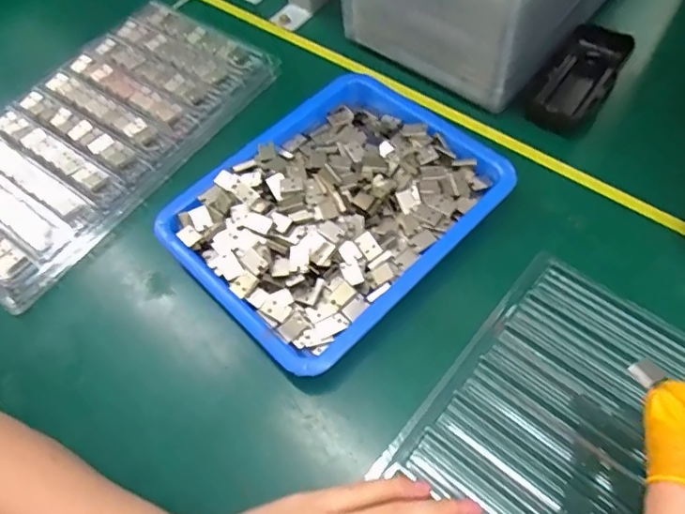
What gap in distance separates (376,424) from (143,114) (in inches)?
12.35

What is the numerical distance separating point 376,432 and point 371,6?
1.146ft

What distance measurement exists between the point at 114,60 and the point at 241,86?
0.421 ft

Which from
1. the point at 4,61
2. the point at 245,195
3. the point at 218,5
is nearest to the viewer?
the point at 245,195

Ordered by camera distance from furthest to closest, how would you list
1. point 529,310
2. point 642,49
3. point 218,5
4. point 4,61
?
point 4,61
point 218,5
point 642,49
point 529,310

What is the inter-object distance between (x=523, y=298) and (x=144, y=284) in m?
0.269

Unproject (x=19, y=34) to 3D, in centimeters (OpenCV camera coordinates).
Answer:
(-42.7, -29.4, 70.4)

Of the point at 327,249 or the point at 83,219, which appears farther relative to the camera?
the point at 83,219

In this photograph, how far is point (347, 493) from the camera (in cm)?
28.5

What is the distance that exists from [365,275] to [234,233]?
9.5 cm

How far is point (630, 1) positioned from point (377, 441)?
1.493 ft

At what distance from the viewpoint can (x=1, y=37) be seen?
691 millimetres

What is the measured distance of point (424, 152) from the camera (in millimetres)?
400

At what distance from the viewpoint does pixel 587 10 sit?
1.513ft

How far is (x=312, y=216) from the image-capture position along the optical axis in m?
0.368

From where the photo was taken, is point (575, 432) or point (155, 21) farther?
point (155, 21)

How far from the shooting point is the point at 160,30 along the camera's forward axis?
1.635 feet

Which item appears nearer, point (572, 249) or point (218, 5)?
point (572, 249)

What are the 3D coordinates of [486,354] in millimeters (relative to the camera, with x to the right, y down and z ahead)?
(91, 61, 336)

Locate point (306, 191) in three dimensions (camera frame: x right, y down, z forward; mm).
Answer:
(-25, -46, 376)

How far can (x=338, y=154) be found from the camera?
402mm

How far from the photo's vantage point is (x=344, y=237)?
357 mm

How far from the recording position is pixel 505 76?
0.412 metres
